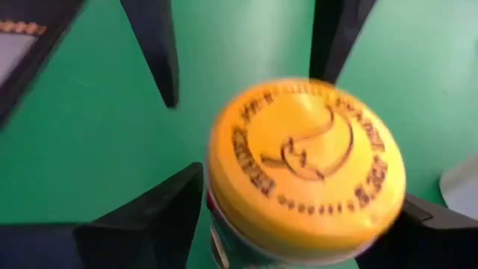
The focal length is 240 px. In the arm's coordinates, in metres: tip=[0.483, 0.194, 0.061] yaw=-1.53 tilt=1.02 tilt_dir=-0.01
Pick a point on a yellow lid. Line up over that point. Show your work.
Yellow lid: at (308, 170)
Going straight down, the gripper lands at: (261, 176)
Offset right in the image ≈ 0.002 m
Offset up in the image ≈ -0.023 m (measured parallel to the ground, though from here the point appears above the landing spot)
Image right, in the arm's axes = (cos(yaw), sin(yaw)) = (cos(-1.53), sin(-1.53)) = (0.041, -0.999)
Image up, in the arm's axes = (-sin(yaw), cos(yaw)) = (0.999, 0.041)
Move = offset right × image right + offset up × image up = 0.002 × (0.041, -0.999) + (-0.023) × (0.999, 0.041) = (-0.023, -0.003) m
Target = tip + move = (0.483, 0.194) + (-0.023, -0.003) = (0.460, 0.191) m
Distance to move = √((-0.023)² + (-0.003)²) = 0.023 m
Lined up to begin with (within 0.02 m)? 0.023 ≥ 0.02, so no
